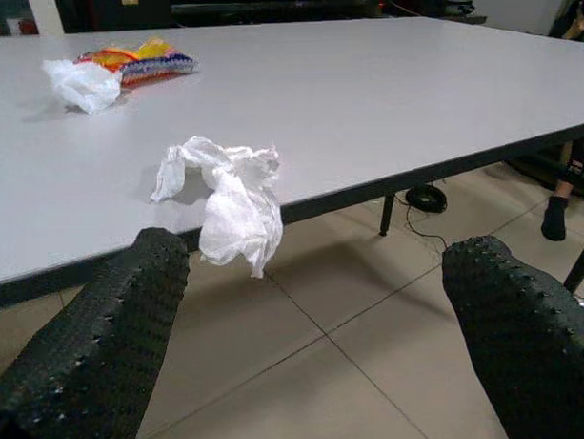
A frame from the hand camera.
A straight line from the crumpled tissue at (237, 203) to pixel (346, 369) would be 81.4 centimeters long.
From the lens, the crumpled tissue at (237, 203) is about 21.4 centimeters away.
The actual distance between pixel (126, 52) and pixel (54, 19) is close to 77.6 centimeters.
